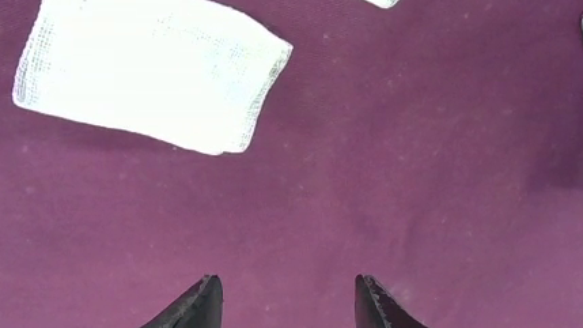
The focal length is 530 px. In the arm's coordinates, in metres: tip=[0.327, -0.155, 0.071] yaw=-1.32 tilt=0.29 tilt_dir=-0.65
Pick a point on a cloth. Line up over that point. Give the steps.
Cloth: at (127, 53)
Where the gripper would land: (259, 171)
Offset right in the image: about -0.036 m
Offset up in the image: about 0.048 m
Image right, in the arm's axes = (cos(yaw), sin(yaw)) = (cos(-1.32), sin(-1.32)) = (0.248, -0.969)
Image up, in the arm's axes = (-sin(yaw), cos(yaw)) = (0.969, 0.248)
Move = offset right * image right + offset up * image up = -0.036 * (0.248, -0.969) + 0.048 * (0.969, 0.248) = (0.038, 0.047) m
Target = tip + move = (0.327, -0.155) + (0.038, 0.047) = (0.365, -0.108) m
Distance to move = sqrt(0.038^2 + 0.047^2) = 0.060 m
Already lined up (within 0.02 m)? 0.060 >= 0.02, so no
